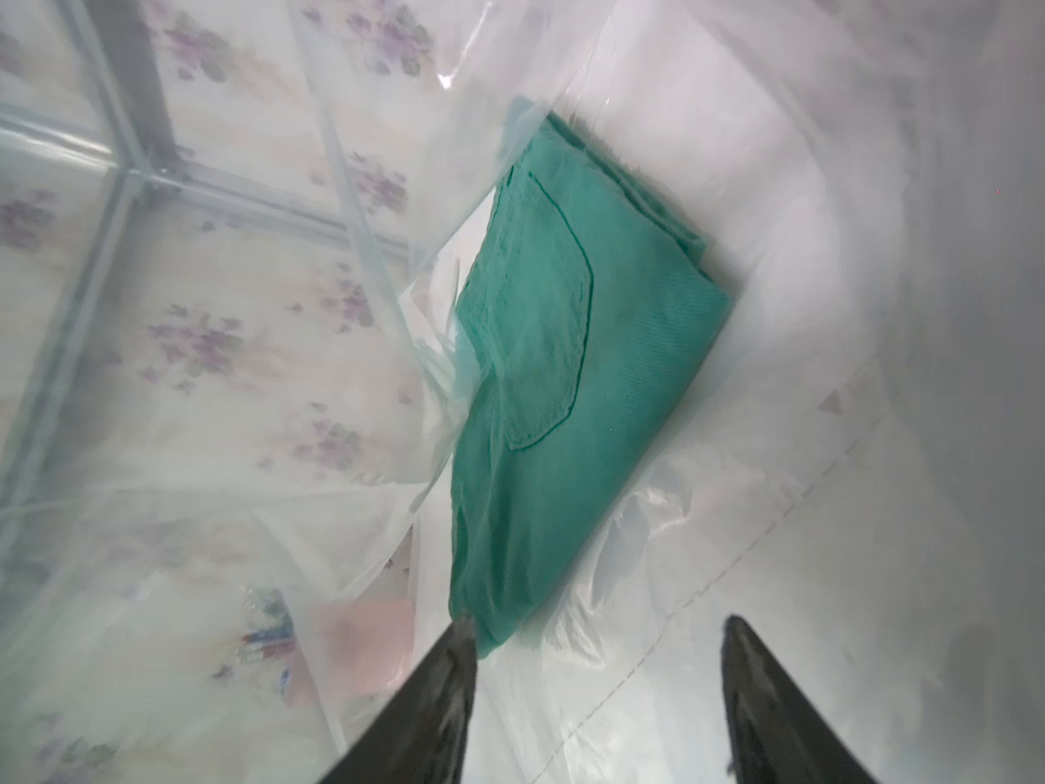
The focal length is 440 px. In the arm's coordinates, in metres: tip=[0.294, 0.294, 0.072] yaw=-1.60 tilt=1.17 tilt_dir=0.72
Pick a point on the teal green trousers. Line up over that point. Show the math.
Teal green trousers: pixel (569, 340)
Where the gripper would land: (786, 612)
Gap right in the image ≈ -0.099 m
Gap up in the image ≈ 0.109 m
Image right, in the arm's axes = (cos(yaw), sin(yaw)) = (cos(-1.60), sin(-1.60)) = (-0.029, -1.000)
Image up, in the arm's axes = (-sin(yaw), cos(yaw)) = (1.000, -0.029)
Move = gap right · image right + gap up · image up = -0.099 · (-0.029, -1.000) + 0.109 · (1.000, -0.029) = (0.112, 0.096) m
Target = tip + move = (0.294, 0.294) + (0.112, 0.096) = (0.406, 0.390) m
Distance to move = √(0.112² + 0.096²) = 0.148 m
Lined up before moving (within 0.02 m)? 0.148 ≥ 0.02, so no
